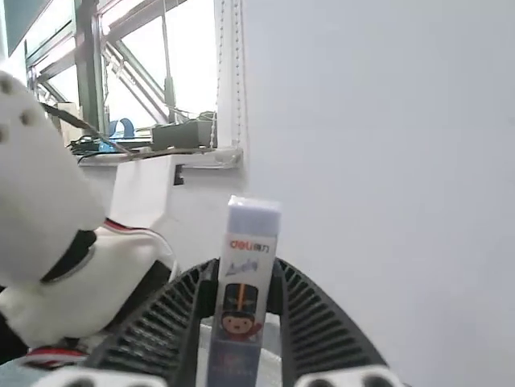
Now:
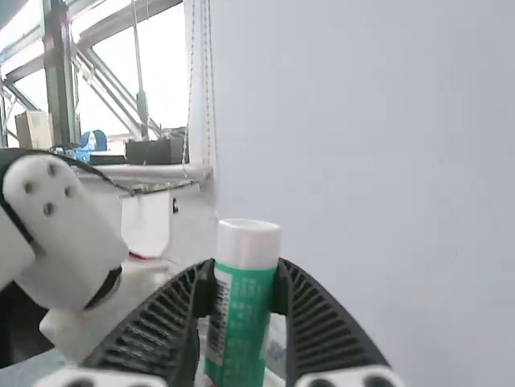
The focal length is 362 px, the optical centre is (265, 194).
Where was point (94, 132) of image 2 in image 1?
[121, 121]
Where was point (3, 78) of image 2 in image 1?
[38, 75]
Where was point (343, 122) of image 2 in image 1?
[391, 87]
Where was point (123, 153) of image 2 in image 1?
[150, 139]
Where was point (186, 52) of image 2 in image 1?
[214, 27]
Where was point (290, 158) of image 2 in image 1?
[328, 133]
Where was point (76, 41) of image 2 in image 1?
[105, 33]
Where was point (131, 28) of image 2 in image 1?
[159, 18]
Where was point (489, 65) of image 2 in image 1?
out of view
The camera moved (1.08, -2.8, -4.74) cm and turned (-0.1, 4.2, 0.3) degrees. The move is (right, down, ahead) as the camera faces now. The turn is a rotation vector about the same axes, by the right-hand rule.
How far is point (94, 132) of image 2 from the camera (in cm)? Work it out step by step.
In image 1: (121, 121)
Lens distortion: small
Corrected for the turn = (121, 121) rotated by (0.1, -4.2, -0.3) degrees = (89, 119)
Disparity in y = 119 - 132 = -13 px
Pixels from centre = 119 - 194 = -75 px
Depth = (focal length * move down - pixels from centre * move ahead) / disparity = (362 * (-2.8) - (-75) * (-4.74)) / (-13) = (-1013.6 - 355.5) / (-13) = -1369.1 / (-13) = 105.3 cm
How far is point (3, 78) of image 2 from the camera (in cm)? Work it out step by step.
In image 1: (38, 75)
Lens distortion: small
Corrected for the turn = (38, 75) rotated by (0.1, -4.2, -0.3) degrees = (-2, 70)
Disparity in y = 70 - 78 = -8 px, too small to triangulate
Estimated depth ~ 200.7 cm
